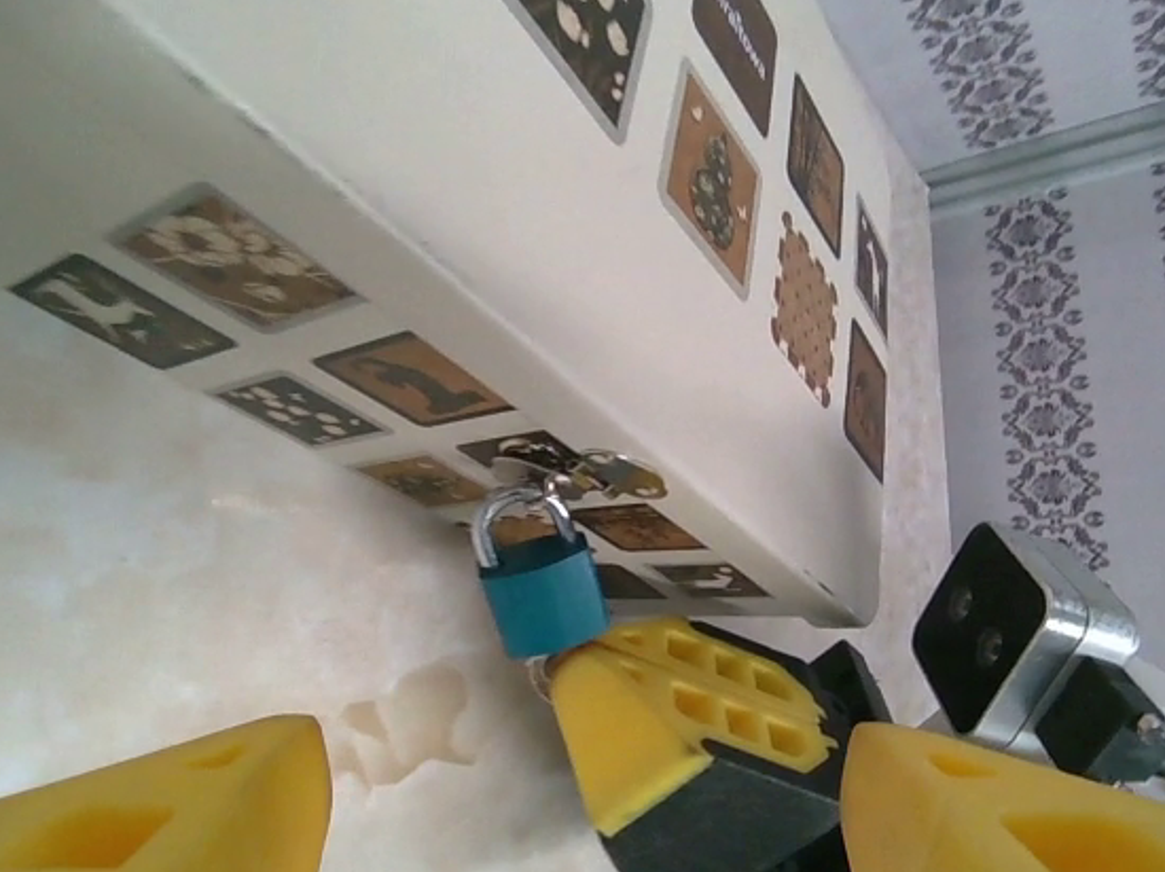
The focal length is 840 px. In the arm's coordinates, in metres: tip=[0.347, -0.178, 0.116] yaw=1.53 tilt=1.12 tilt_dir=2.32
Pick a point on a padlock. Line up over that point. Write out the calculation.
Padlock: at (543, 591)
Spot straight below the gripper: (119, 719)
Gap right in the image: about 0.061 m
Gap up in the image: about 0.027 m
Image right, in the arm's axes = (cos(yaw), sin(yaw)) = (cos(1.53), sin(1.53)) = (0.041, 0.999)
Image up, in the arm's axes = (-sin(yaw), cos(yaw)) = (-0.999, 0.041)
Move = gap right * image right + gap up * image up = 0.061 * (0.041, 0.999) + 0.027 * (-0.999, 0.041) = (-0.024, 0.062) m
Goal = tip + move = (0.347, -0.178) + (-0.024, 0.062) = (0.323, -0.116) m
Length of the move = sqrt((-0.024)^2 + 0.062^2) = 0.066 m
Lined up before moving (within 0.02 m)? 0.066 >= 0.02, so no
